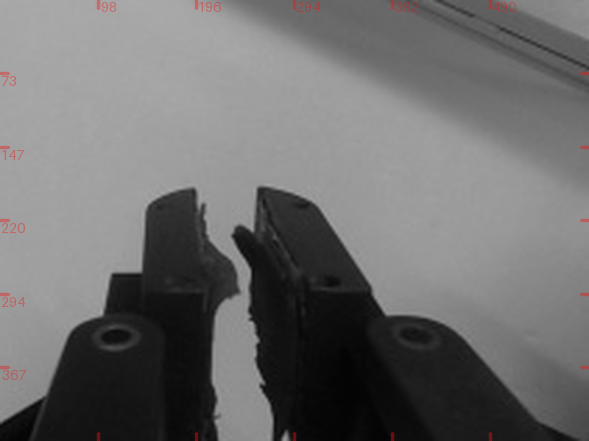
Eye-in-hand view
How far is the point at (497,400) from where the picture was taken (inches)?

2.6

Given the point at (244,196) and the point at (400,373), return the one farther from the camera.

point at (244,196)

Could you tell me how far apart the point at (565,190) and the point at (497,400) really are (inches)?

6.2

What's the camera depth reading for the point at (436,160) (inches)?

8.3

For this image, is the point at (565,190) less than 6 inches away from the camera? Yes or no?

No.

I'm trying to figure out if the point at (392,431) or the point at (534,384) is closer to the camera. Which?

point at (392,431)

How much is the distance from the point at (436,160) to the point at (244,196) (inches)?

2.5

